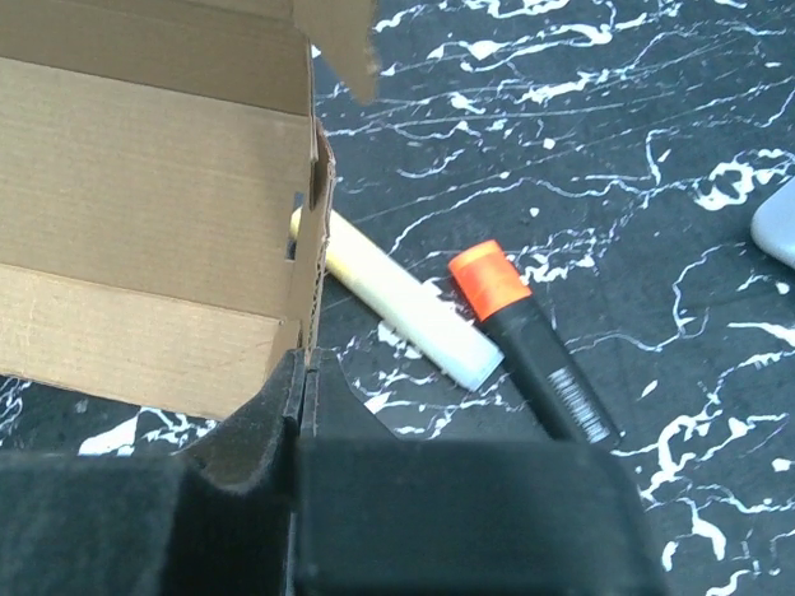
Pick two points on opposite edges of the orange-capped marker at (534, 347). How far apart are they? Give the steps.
Physical span ≈ 2.5 cm
Edge pixels: (506, 365), (556, 334)
Span in pixels = √((556 - 506)² + (365 - 334)²) = 59 px
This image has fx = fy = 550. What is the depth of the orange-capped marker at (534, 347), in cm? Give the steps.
Depth = focal length · physical span / span in pixels = 550 · 2.5 / 59 = 23.3 cm
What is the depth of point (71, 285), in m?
0.236
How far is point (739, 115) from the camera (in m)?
0.322
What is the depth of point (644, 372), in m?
0.252
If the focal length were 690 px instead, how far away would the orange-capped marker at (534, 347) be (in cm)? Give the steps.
Depth = focal length · physical span / span in pixels = 690 · 2.5 / 59 = 29.2 cm
